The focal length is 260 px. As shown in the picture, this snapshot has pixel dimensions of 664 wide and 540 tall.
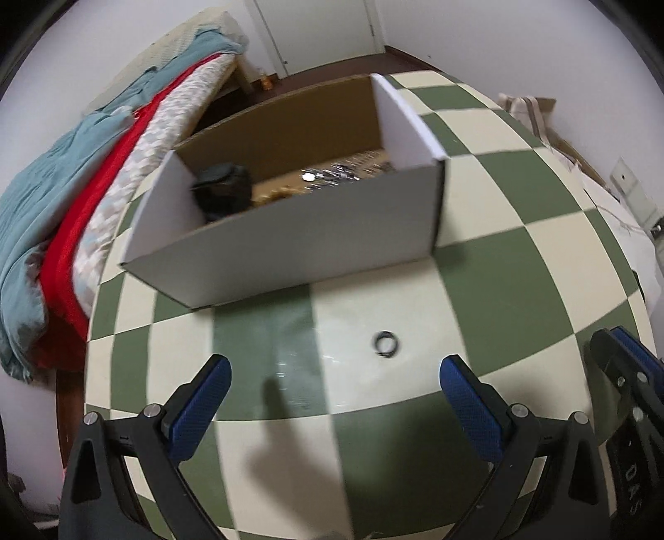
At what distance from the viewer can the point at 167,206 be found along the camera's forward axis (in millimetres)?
158

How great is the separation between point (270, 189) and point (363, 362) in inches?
6.36

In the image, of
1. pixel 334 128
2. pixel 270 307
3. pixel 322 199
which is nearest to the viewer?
pixel 322 199

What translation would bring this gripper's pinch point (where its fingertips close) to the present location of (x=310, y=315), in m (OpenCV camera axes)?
(-0.014, -0.015, 0.018)

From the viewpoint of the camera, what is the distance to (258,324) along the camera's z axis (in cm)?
15.4

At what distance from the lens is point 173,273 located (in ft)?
0.417

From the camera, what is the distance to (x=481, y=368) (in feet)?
0.366

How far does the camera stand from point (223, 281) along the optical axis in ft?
0.465

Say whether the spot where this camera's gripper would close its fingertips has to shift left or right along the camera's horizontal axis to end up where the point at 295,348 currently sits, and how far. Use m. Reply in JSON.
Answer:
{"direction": "left", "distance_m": 0.022}

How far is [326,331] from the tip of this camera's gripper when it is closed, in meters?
0.014

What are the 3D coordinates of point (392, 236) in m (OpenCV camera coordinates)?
(0.029, -0.023, 0.124)

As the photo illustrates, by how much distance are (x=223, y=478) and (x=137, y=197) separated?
415 millimetres

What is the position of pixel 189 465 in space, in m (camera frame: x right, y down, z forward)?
(-0.100, 0.126, 0.119)

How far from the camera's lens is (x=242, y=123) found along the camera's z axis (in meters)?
0.162

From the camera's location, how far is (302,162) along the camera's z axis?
0.666ft

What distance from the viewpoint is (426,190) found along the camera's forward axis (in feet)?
0.318

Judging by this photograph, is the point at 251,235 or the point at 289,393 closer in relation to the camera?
the point at 251,235

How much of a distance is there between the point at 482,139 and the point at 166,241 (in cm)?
28.1

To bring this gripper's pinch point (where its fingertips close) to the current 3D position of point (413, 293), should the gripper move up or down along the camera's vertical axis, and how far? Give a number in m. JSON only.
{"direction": "up", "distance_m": 0.028}

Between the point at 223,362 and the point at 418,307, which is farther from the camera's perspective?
the point at 418,307

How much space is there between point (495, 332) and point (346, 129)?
18.1cm

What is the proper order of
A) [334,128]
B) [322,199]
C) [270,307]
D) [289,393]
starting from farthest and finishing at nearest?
1. [334,128]
2. [270,307]
3. [289,393]
4. [322,199]

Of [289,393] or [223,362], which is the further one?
[289,393]

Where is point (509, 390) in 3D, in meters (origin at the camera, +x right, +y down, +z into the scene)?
(0.092, 0.057, 0.101)

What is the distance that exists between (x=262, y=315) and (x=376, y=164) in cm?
14.4

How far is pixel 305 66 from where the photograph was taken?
1553 millimetres

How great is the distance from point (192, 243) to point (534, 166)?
0.263 m
